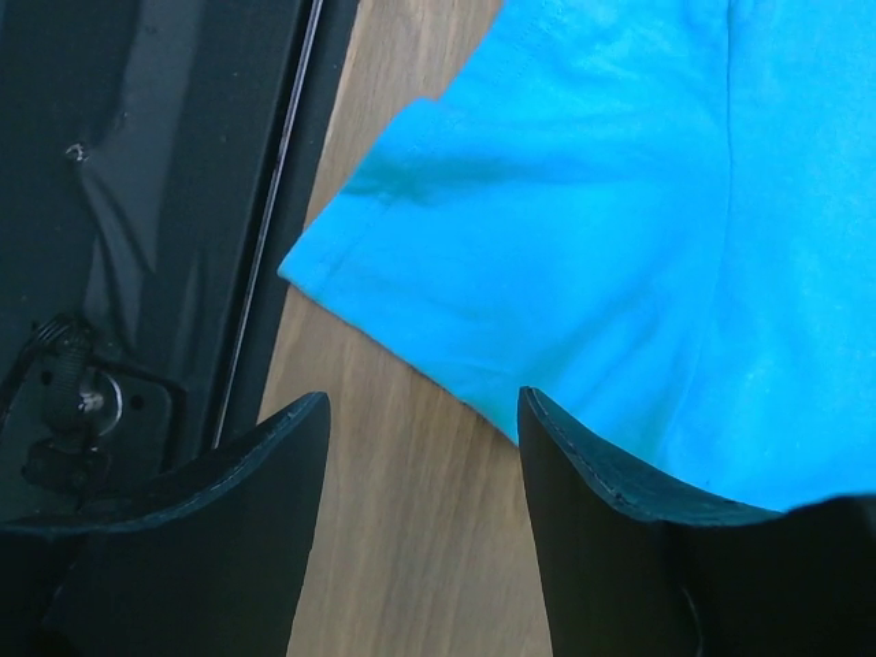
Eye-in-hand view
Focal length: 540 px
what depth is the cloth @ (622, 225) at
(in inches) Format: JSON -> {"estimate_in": 8.0}
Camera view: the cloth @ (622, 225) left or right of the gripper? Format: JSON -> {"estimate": "right"}
